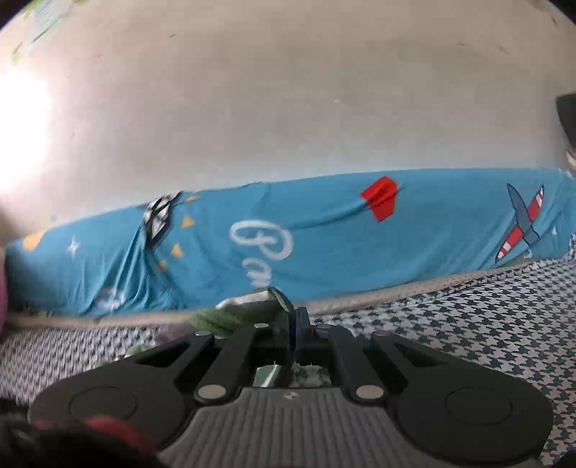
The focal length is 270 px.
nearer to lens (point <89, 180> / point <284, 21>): Point <284, 21>.
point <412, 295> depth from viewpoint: 34.3 centimetres.
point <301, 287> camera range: 36.2 centimetres.
